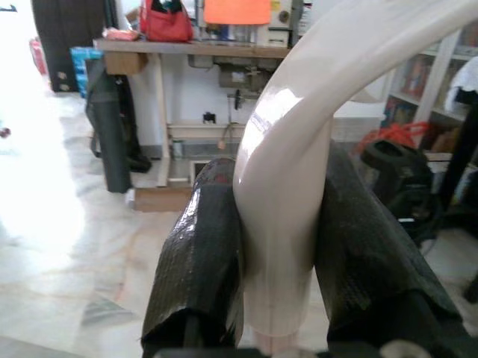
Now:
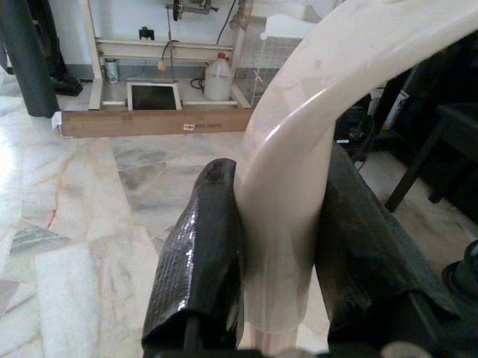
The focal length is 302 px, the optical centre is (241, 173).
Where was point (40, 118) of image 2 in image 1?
[116, 194]
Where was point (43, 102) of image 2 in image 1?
[120, 180]
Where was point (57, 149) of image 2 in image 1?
[127, 223]
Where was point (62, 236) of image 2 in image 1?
[127, 310]
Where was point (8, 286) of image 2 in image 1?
out of view
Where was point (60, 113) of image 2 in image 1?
[132, 190]
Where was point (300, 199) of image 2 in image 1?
on the gripper
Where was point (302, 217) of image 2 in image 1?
on the gripper
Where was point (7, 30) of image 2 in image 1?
[102, 125]
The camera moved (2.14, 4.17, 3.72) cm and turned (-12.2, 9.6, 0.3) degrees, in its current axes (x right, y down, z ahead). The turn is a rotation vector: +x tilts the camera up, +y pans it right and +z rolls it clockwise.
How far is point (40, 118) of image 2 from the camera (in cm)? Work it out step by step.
Match in image 1: (116, 194)
Lens distortion: small
Without the rotation = (116, 194) rotated by (12.2, -9.6, -0.3) degrees = (50, 129)
Parallax in y = 129 - 118 = 11 px
Pixels from centre = 129 - 173 = -44 px
Depth = (focal length * move down - pixels from centre * move ahead) / parallax = (302 * 4.17 - (-44) * 3.72) / 11 = (1259.34 - (-163.68)) / 11 = 1423.02 / 11 = 129.4 cm
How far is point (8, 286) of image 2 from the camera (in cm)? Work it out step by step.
Match in image 1: out of view, so can't triangulate
Estimated depth: about 74.7 cm
